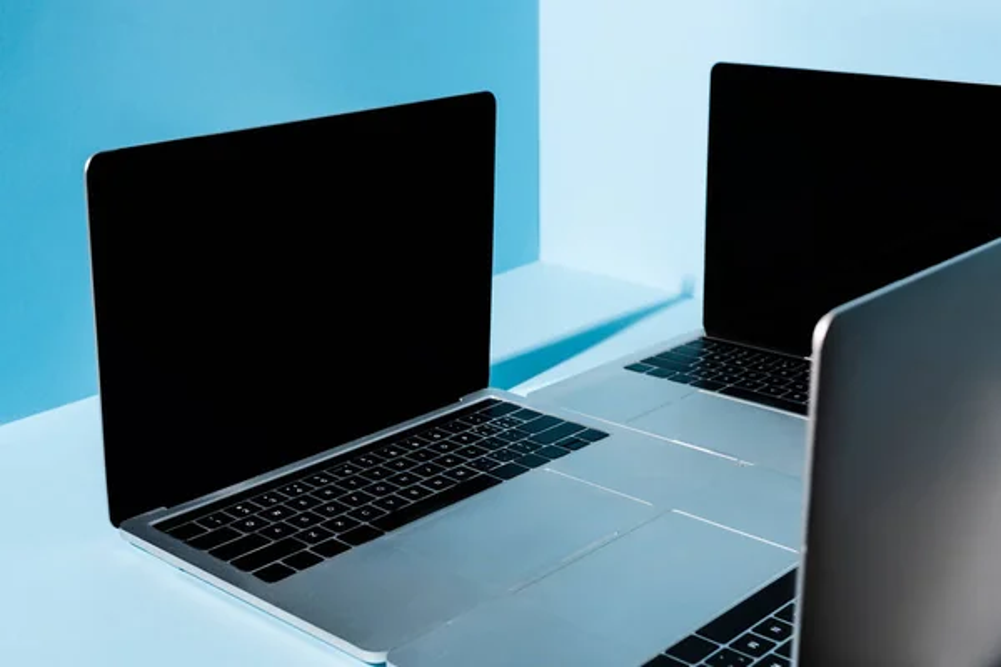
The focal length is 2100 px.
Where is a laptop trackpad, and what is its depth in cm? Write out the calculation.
Pixel: (523, 531)
Edges: (396, 547), (653, 507)
Span in the image = √((653 - 396)² + (547 - 507)²) = 260 px
Real span ≈ 13.9 cm
Distance from the camera = focal length · real span / span in the image = 2100 · 13.9 / 260 = 112.3 cm
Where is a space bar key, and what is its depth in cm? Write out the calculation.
Pixel: (436, 502)
Edges: (374, 526), (497, 479)
Span in the image = √((497 - 374)² + (526 - 479)²) = 132 px
Real span ≈ 7.2 cm
Distance from the camera = focal length · real span / span in the image = 2100 · 7.2 / 132 = 114.5 cm
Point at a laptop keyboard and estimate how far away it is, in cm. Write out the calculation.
Pixel: (377, 489)
Edges: (191, 546), (604, 432)
Span in the image = √((604 - 191)² + (546 - 432)²) = 428 px
Real span ≈ 23.8 cm
Distance from the camera = focal length · real span / span in the image = 2100 · 23.8 / 428 = 116.8 cm
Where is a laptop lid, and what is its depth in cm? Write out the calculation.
Pixel: (287, 289)
Edges: (104, 412), (491, 155)
Span in the image = √((491 - 104)² + (412 - 155)²) = 465 px
Real span ≈ 25.9 cm
Distance from the camera = focal length · real span / span in the image = 2100 · 25.9 / 465 = 117.0 cm
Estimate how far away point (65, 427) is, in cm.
136.3
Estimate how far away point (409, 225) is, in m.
1.237
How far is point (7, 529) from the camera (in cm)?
118.4
